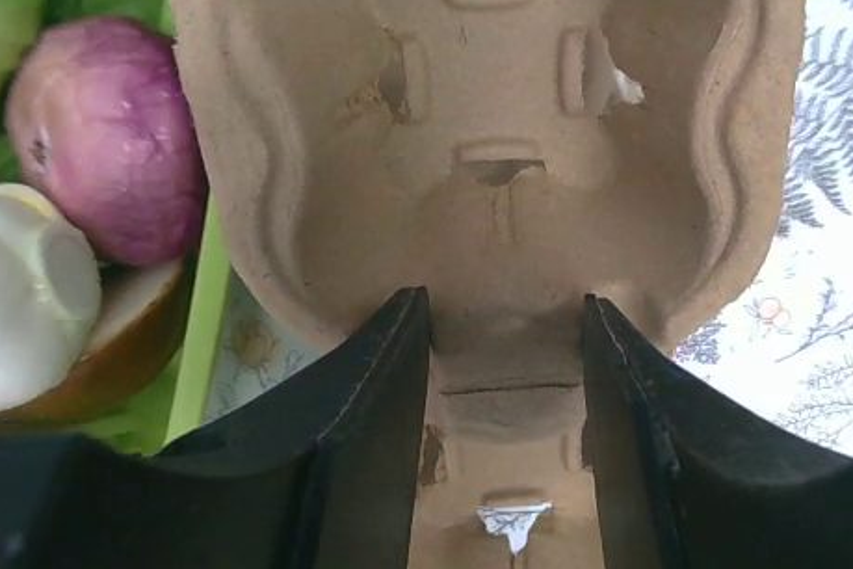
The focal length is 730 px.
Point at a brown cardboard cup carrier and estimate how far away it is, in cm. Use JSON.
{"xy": [493, 28], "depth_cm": 15.8}
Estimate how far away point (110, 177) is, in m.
0.200
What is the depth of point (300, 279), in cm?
14.2
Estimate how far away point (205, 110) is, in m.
0.121
